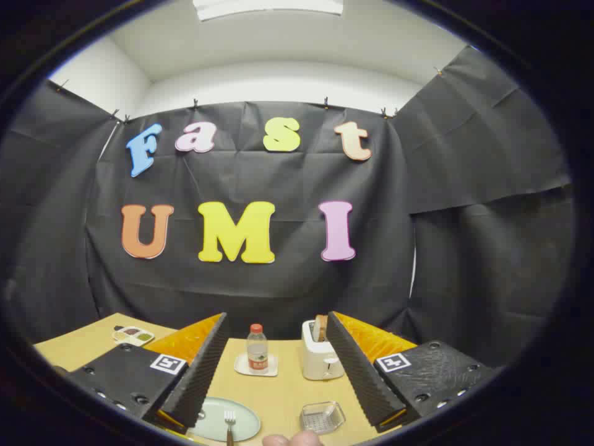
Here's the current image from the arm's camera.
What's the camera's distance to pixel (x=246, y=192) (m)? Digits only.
0.855

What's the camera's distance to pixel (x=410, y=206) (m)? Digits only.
0.901

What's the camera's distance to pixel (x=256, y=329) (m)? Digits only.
0.417

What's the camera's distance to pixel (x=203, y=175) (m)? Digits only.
0.831

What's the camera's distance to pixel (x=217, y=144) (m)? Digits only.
0.863

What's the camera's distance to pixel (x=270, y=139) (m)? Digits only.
0.906

